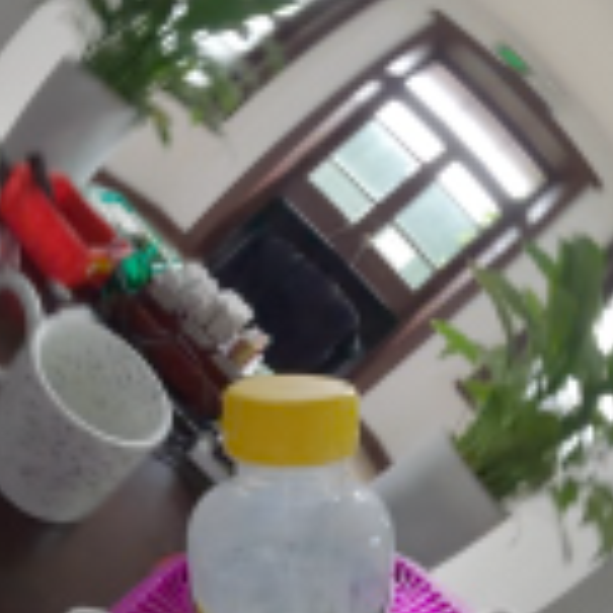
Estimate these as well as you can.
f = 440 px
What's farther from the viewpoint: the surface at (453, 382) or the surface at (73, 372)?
surface at (453, 382)
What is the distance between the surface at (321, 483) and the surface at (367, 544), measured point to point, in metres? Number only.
0.02
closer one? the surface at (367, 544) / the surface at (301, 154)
surface at (367, 544)
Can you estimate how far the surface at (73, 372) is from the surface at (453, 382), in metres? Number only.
3.35
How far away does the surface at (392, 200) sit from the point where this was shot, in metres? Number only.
3.59
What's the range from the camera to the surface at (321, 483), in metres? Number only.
0.10
